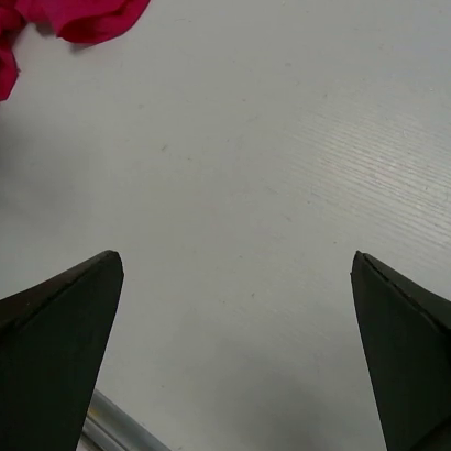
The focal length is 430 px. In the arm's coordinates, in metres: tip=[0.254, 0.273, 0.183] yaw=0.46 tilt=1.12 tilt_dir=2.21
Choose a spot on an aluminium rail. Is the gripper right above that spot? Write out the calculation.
Aluminium rail: pixel (122, 429)
Spot straight below the gripper: (325, 283)
Gap right in the picture: about -0.165 m
Gap up in the picture: about -0.114 m
Picture right, in the arm's axes = (cos(yaw), sin(yaw)) = (cos(0.46), sin(0.46)) = (0.896, 0.444)
Picture up, in the arm's axes = (-sin(yaw), cos(yaw)) = (-0.444, 0.896)
Move = gap right * picture right + gap up * picture up = -0.165 * (0.896, 0.444) + (-0.114) * (-0.444, 0.896) = (-0.097, -0.175) m
New position = tip + move = (0.254, 0.273) + (-0.097, -0.175) = (0.157, 0.098) m
Length of the move = sqrt((-0.097)^2 + (-0.175)^2) = 0.200 m
Lined up (within 0.02 m)? 0.200 >= 0.02, so no
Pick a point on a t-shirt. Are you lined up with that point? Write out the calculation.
T-shirt: pixel (12, 0)
Spot straight below the gripper: (325, 283)
Gap right in the picture: about -0.287 m
Gap up in the picture: about 0.270 m
Picture right, in the arm's axes = (cos(yaw), sin(yaw)) = (cos(0.46), sin(0.46)) = (0.896, 0.444)
Picture up, in the arm's axes = (-sin(yaw), cos(yaw)) = (-0.444, 0.896)
Move = gap right * picture right + gap up * picture up = -0.287 * (0.896, 0.444) + 0.270 * (-0.444, 0.896) = (-0.377, 0.114) m
New position = tip + move = (0.254, 0.273) + (-0.377, 0.114) = (-0.123, 0.387) m
Length of the move = sqrt((-0.377)^2 + 0.114^2) = 0.394 m
Lined up (within 0.02 m)? 0.394 >= 0.02, so no
